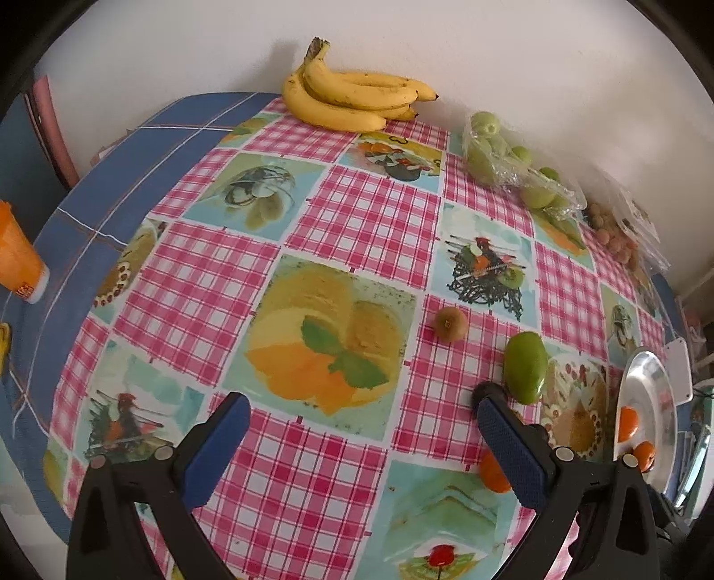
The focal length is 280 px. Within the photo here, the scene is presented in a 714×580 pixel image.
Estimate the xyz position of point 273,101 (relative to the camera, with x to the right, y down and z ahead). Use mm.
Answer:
(-146, -353, 335)

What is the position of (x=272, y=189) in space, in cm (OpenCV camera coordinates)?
(-8.7, -12.2, 23.9)

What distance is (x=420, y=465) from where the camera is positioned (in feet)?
0.518

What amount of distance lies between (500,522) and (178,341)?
27.6 cm

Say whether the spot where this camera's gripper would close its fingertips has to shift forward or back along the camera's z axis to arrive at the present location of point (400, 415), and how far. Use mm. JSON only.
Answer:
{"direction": "forward", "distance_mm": 41}

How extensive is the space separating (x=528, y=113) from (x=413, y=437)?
0.461 meters

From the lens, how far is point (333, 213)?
0.236 metres

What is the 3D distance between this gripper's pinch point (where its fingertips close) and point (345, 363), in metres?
0.052

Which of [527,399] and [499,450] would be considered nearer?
[499,450]

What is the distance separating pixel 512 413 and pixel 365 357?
0.113 m

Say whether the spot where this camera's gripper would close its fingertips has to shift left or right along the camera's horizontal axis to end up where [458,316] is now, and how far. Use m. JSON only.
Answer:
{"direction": "right", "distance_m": 0.067}

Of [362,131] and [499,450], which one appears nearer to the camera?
[499,450]

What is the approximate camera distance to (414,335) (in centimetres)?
19.7

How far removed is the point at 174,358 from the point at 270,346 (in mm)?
75

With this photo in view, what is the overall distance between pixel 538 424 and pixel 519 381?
0.040 m

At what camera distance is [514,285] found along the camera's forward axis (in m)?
0.232

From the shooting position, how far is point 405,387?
18.0cm

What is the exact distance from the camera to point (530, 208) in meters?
0.289

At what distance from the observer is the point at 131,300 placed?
173 mm

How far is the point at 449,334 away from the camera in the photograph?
18.2cm

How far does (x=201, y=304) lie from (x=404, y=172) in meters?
0.244

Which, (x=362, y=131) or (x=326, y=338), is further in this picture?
(x=362, y=131)

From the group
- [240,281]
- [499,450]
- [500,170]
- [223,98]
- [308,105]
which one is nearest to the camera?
[499,450]

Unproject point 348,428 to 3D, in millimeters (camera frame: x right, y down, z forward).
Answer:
(-8, 72, 163)

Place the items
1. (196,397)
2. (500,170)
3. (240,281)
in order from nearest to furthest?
(196,397) → (240,281) → (500,170)

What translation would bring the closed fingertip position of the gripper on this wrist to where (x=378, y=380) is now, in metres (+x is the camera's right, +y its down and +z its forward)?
(0.012, 0.009, 0.049)

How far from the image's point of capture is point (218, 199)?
227 millimetres
